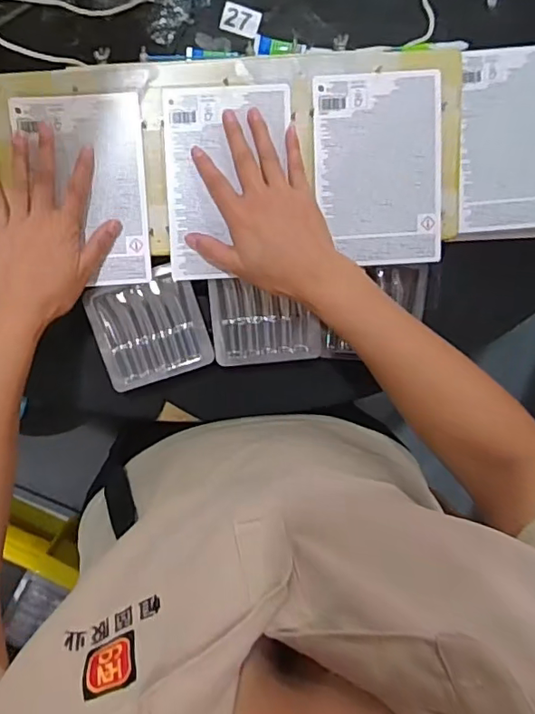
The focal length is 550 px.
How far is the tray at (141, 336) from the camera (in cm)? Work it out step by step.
Edge pixels: (152, 268), (189, 372)
Physical size ≈ 10.6 cm
Apparent size = √((189 - 152)² + (372 - 268)²) = 110 px
Depth = focal length × physical size / apparent size = 550 × 10.6 / 110 = 53.0 cm
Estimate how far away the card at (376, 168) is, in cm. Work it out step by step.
Edge pixels: (376, 72), (381, 264)
Physical size ≈ 17.6 cm
Apparent size = √((381 - 376)² + (264 - 72)²) = 192 px
Depth = focal length × physical size / apparent size = 550 × 17.6 / 192 = 50.4 cm
